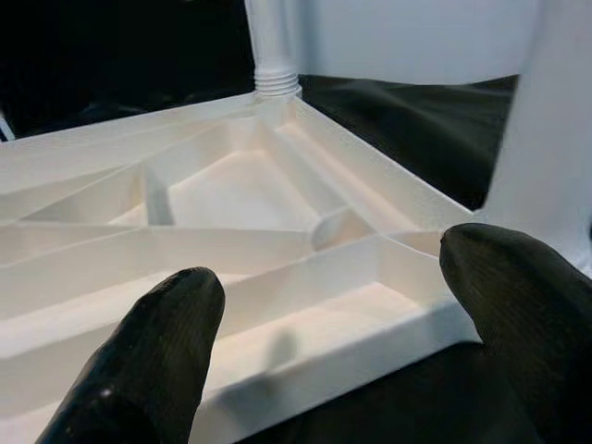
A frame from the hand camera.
* **more distant of the spot at (584, 290) / the spot at (106, 235):** spot at (106, 235)
* **which farther the spot at (188, 378) vs the spot at (289, 411):** spot at (289, 411)
* **lens-to-spot at (117, 241) distance (cm):** 21.7
* **the spot at (479, 272) z-depth (cm):** 8.3
* **depth of the spot at (306, 241) (cm):** 21.4
* **real distance the spot at (117, 241) to the spot at (584, 290) (cm):** 21.7
